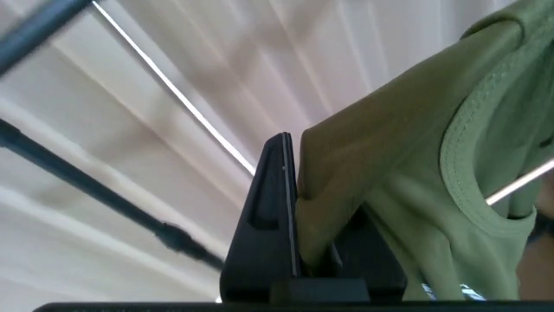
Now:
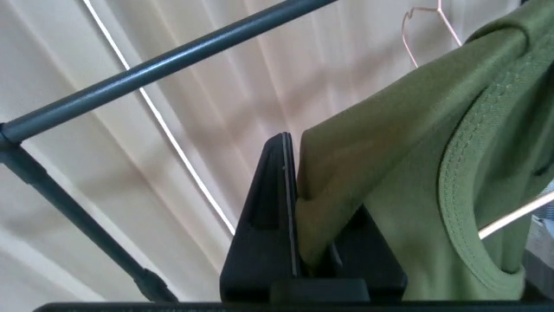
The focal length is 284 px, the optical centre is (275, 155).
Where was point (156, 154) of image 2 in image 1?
[160, 107]
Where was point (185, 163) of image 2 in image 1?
[192, 111]
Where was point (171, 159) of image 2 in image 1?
[176, 109]
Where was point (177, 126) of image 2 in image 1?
[173, 72]
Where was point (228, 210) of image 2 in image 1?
[246, 153]
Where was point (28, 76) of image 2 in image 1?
out of view
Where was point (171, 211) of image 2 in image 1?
[190, 164]
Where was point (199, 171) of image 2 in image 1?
[209, 118]
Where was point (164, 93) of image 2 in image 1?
[151, 34]
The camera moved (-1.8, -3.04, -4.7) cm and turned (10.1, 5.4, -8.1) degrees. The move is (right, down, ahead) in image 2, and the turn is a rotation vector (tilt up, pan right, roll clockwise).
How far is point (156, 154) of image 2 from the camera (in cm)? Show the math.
In image 1: (160, 107)
Lens distortion: small
With the camera's turn undone = (160, 107) rotated by (-10.1, -5.4, 8.1) degrees = (135, 138)
Shift in x = 135 - 156 = -21 px
Pixels from centre = 135 - 275 = -140 px
Depth = (focal length * move right - pixels from centre * move ahead) / shift = (284 * (-1.8) - (-140) * (-4.7)) / (-21) = (-511.2 - 658) / (-21) = -1169.2 / (-21) = 55.7 cm
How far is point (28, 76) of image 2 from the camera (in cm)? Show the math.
In image 1: out of view, so can't triangulate
Estimated depth ~ 42.8 cm
